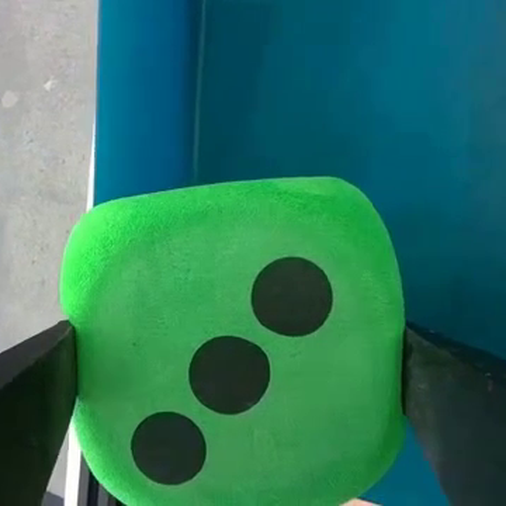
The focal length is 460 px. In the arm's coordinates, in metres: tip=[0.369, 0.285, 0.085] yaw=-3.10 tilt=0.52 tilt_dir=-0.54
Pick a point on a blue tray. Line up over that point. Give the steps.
Blue tray: at (460, 103)
Spot straight below the gripper: (238, 336)
Gap right in the image ≈ 0.052 m
Gap up in the image ≈ 0.072 m
Image right, in the arm's axes = (cos(yaw), sin(yaw)) = (cos(-3.10), sin(-3.10)) = (-0.999, -0.042)
Image up, in the arm's axes = (-sin(yaw), cos(yaw)) = (0.042, -0.999)
Move = gap right · image right + gap up · image up = 0.052 · (-0.999, -0.042) + 0.072 · (0.042, -0.999) = (-0.049, -0.074) m
Target = tip + move = (0.369, 0.285) + (-0.049, -0.074) = (0.320, 0.211) m
Length of the move = √((-0.049)² + (-0.074)²) = 0.089 m
Already lined up (within 0.02 m)? 0.089 ≥ 0.02, so no
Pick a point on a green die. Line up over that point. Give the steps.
Green die: at (231, 286)
Spot straight below the gripper: (238, 336)
Gap right in the image ≈ 0.002 m
Gap up in the image ≈ 0.014 m
Image right, in the arm's axes = (cos(yaw), sin(yaw)) = (cos(-3.10), sin(-3.10)) = (-0.999, -0.042)
Image up, in the arm's axes = (-sin(yaw), cos(yaw)) = (0.042, -0.999)
Move = gap right · image right + gap up · image up = 0.002 · (-0.999, -0.042) + 0.014 · (0.042, -0.999) = (-0.001, -0.014) m
Target = tip + move = (0.369, 0.285) + (-0.001, -0.014) = (0.368, 0.271) m
Length of the move = √((-0.001)² + (-0.014)²) = 0.014 m
Already lined up (within 0.02 m)? 0.014 < 0.02, so yes
